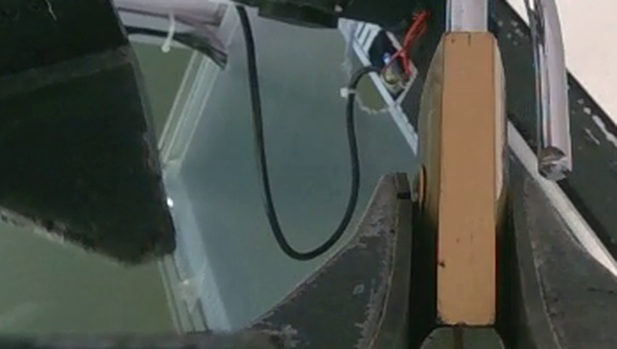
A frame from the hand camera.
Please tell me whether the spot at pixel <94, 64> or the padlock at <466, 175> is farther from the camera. The spot at pixel <94, 64>
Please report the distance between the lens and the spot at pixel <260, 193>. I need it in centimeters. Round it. 78 centimeters
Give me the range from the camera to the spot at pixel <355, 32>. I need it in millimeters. 634 millimeters
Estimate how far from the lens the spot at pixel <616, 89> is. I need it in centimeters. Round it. 40 centimeters
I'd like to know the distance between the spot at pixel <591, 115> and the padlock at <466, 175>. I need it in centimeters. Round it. 33 centimeters
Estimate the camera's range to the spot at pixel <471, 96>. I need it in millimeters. 116 millimeters
